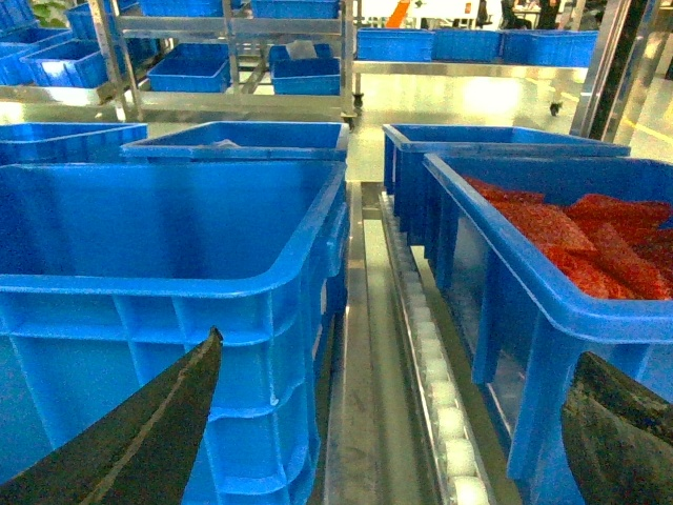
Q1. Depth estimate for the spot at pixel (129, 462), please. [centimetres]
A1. 6.6 cm

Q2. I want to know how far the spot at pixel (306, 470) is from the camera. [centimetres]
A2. 27.1 cm

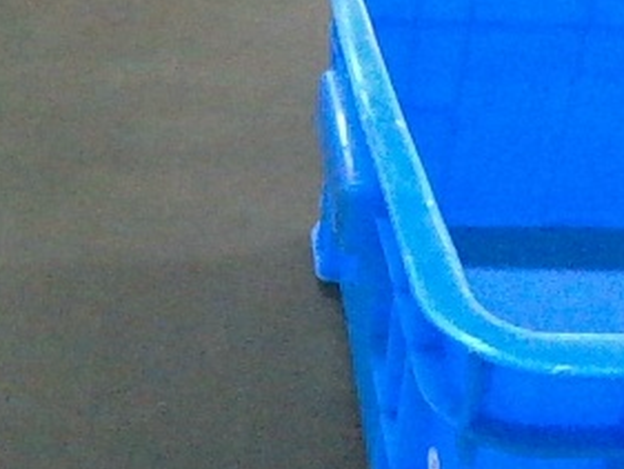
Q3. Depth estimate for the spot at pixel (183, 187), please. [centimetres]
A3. 61.6 cm

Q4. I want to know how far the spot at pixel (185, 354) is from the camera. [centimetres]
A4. 45.3 cm

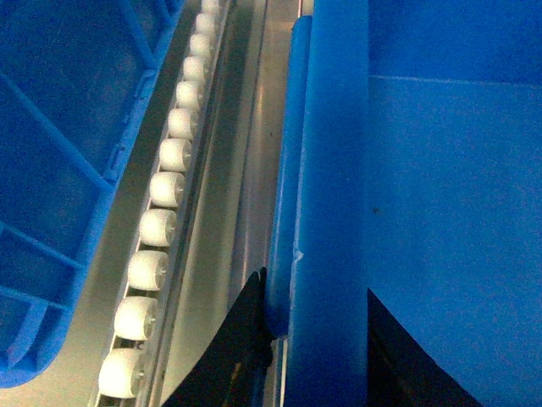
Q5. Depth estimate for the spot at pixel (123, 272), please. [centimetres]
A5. 25.6 cm

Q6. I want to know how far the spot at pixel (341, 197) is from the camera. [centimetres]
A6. 7.0 cm

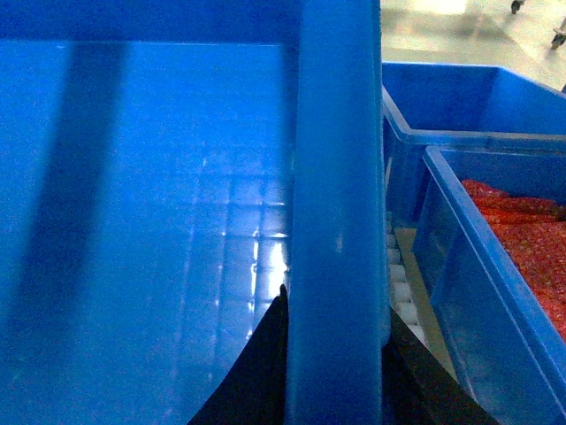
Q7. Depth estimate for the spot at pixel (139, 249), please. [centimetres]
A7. 22.9 cm

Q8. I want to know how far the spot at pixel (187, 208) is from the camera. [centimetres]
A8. 23.6 cm

